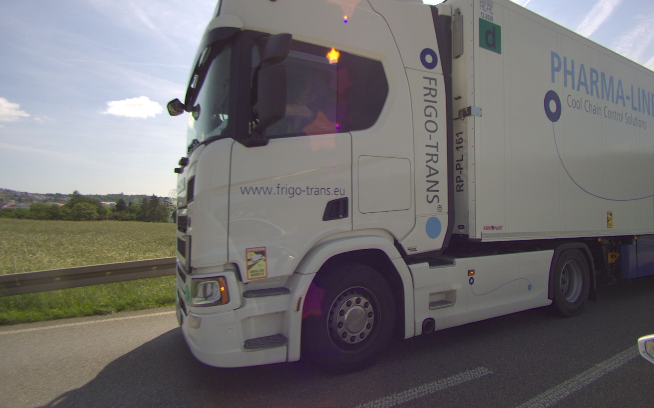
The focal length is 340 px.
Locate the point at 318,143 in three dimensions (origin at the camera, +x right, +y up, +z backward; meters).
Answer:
(-0.11, 0.60, -3.33)

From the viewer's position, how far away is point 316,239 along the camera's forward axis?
127 inches

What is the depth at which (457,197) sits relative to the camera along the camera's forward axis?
381cm

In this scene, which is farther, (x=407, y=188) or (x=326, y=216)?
(x=407, y=188)

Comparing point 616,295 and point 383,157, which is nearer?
point 383,157

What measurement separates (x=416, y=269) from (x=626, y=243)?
5.41 metres

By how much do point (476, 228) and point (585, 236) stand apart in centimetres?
204

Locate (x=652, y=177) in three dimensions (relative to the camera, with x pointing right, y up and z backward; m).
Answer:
(6.02, 0.53, -6.26)

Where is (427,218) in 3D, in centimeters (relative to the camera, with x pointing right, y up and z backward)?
(105, -13, -358)

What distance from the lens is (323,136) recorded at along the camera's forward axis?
3.42 metres

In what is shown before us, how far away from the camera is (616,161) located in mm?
5566

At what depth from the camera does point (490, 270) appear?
4.04 metres

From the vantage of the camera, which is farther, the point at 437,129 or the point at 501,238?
the point at 501,238

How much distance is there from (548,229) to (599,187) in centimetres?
147

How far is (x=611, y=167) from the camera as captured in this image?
5508mm

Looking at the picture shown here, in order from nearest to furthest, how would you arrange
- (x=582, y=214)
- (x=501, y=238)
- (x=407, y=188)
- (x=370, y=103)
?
(x=370, y=103), (x=407, y=188), (x=501, y=238), (x=582, y=214)

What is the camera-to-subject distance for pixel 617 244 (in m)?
6.57

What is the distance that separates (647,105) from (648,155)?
0.90m

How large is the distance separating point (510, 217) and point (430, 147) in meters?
1.69

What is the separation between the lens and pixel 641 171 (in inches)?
236

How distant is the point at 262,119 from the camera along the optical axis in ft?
15.6

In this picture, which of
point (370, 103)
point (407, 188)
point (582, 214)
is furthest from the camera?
point (582, 214)

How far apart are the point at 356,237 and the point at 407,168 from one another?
35.4 inches
